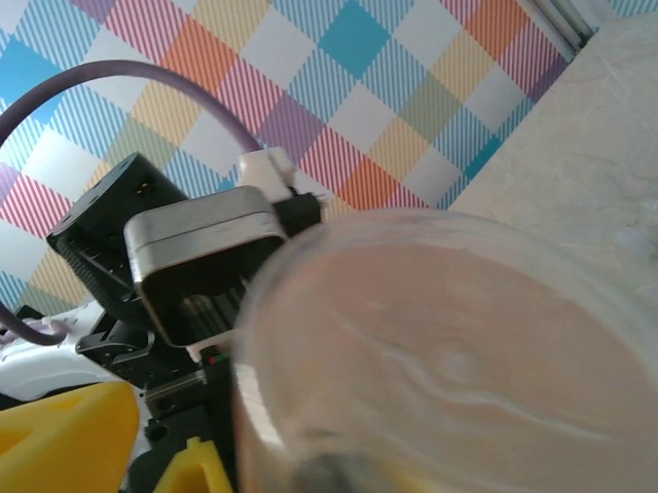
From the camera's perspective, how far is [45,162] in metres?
0.63

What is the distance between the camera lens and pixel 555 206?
509 mm

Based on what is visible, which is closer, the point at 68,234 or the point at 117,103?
the point at 68,234

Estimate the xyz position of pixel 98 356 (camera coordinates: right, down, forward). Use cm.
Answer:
(-14.3, 6.9, 25.3)

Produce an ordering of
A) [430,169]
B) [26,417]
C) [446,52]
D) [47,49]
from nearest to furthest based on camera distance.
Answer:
[26,417] → [47,49] → [446,52] → [430,169]

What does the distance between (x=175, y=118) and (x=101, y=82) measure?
0.12 metres

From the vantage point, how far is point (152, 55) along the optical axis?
0.60m

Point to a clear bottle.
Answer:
[463, 359]

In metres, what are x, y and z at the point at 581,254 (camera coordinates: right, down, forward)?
(0.285, 0.007, 0.444)

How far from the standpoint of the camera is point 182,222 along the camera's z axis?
0.12 metres

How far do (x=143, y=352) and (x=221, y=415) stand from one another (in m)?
0.12

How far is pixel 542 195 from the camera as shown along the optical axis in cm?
53.9

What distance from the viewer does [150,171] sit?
0.19 metres

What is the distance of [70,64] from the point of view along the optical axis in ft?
1.92

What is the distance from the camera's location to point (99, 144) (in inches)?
24.95

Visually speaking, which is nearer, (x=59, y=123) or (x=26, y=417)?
(x=26, y=417)

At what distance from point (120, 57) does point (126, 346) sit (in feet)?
1.72

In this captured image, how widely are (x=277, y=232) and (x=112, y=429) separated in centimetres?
6.1
